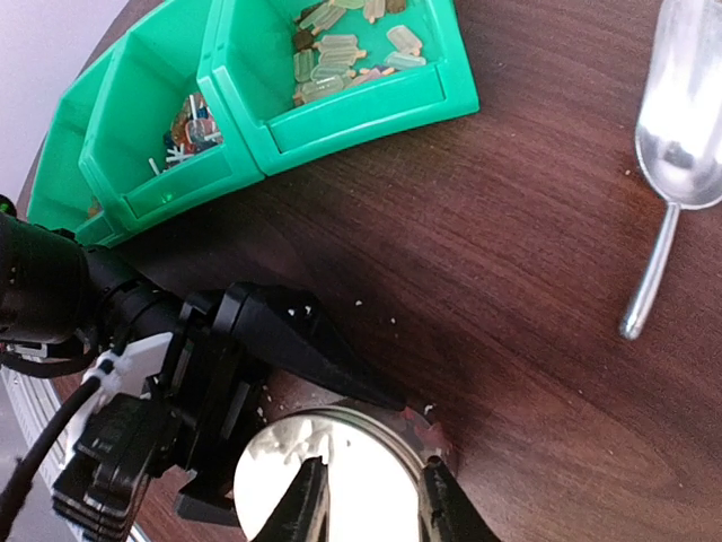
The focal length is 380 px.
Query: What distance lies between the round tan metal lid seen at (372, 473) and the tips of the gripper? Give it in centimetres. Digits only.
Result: 3
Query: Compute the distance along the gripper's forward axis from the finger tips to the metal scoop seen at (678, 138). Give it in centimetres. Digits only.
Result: 9
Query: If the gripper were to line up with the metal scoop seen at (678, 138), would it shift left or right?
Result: right
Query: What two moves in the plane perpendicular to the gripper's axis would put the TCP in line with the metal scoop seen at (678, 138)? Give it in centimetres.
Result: right 15 / up 9
